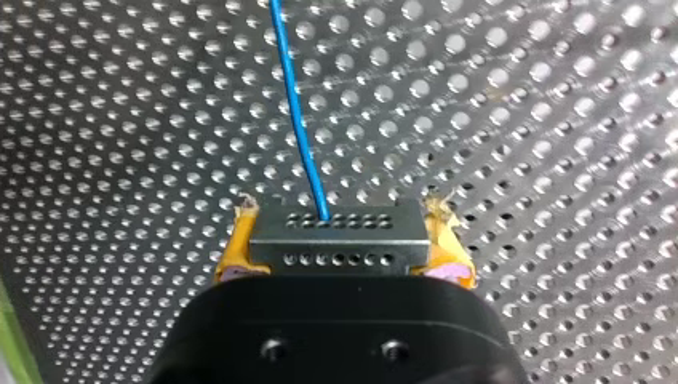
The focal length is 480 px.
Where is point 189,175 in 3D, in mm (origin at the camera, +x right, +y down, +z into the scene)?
(-112, -22, 355)

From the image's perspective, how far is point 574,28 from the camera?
0.816 ft

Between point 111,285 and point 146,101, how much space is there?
0.576 ft

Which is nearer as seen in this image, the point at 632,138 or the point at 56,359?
the point at 632,138

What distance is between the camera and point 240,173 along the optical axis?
1.122 ft

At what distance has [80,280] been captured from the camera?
1.418 ft

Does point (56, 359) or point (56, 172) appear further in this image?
point (56, 359)

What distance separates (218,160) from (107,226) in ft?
0.418

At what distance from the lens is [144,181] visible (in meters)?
0.370

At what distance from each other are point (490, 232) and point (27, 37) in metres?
0.356

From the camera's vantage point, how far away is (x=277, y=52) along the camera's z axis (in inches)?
11.82

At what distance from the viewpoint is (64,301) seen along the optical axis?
447 millimetres

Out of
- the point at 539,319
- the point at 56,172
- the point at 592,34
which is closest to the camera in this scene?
the point at 592,34

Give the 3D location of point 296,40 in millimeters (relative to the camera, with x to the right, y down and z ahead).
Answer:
(-27, -100, 294)

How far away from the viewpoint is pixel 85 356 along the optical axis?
1.538ft

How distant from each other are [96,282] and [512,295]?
0.346m

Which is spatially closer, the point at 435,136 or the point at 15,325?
the point at 435,136

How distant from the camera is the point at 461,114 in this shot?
281mm

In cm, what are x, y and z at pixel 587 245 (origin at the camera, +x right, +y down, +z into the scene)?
(14.6, 2.4, 28.7)

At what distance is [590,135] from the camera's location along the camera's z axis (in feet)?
0.868

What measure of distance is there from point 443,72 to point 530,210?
9.7 centimetres

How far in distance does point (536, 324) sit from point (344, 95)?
0.193m

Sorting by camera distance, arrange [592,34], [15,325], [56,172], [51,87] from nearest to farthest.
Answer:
1. [592,34]
2. [51,87]
3. [56,172]
4. [15,325]
